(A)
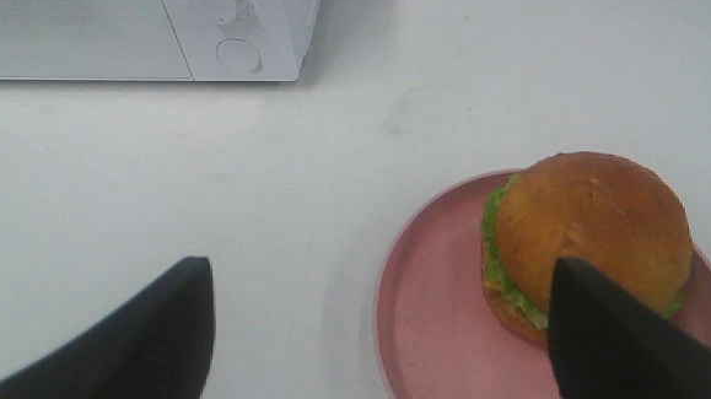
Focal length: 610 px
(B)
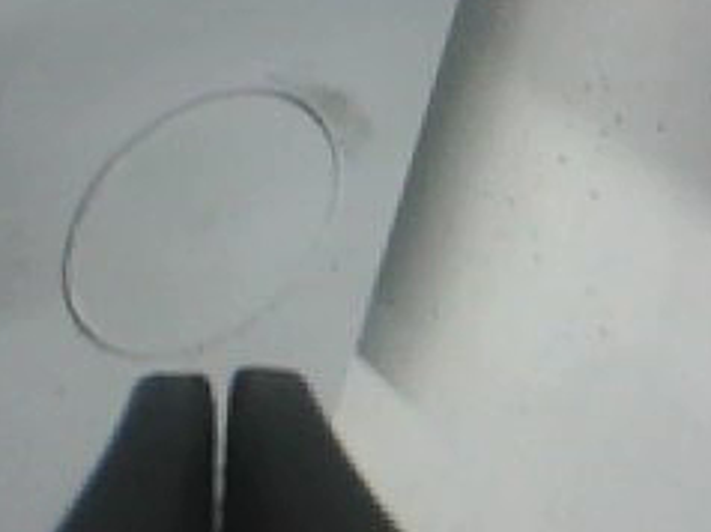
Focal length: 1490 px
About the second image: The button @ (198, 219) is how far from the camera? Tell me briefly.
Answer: Around 0.164 m.
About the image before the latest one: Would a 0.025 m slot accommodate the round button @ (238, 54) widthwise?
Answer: No.
